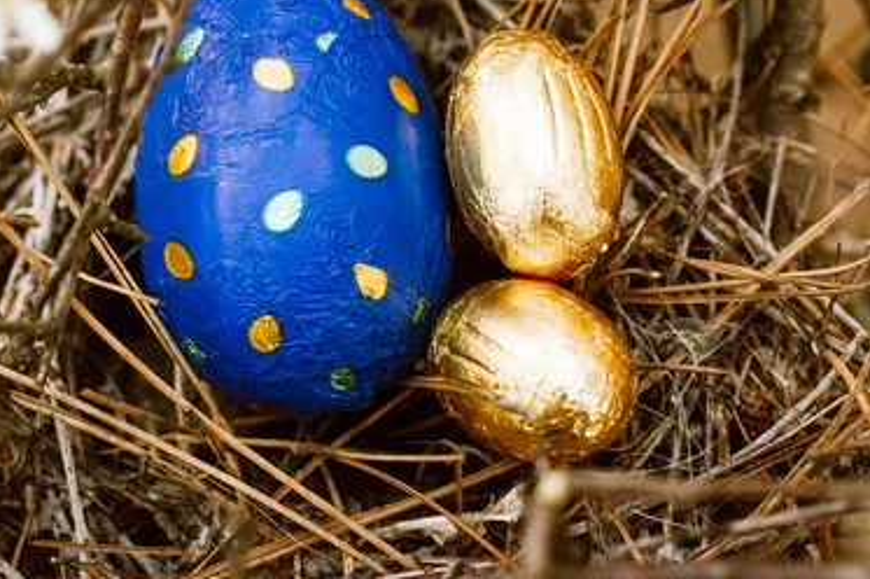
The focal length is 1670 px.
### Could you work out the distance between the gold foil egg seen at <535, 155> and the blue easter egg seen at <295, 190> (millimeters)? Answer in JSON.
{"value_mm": 35}

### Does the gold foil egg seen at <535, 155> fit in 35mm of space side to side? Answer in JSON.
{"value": true}

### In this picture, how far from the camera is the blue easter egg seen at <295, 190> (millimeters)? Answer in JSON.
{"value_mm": 235}

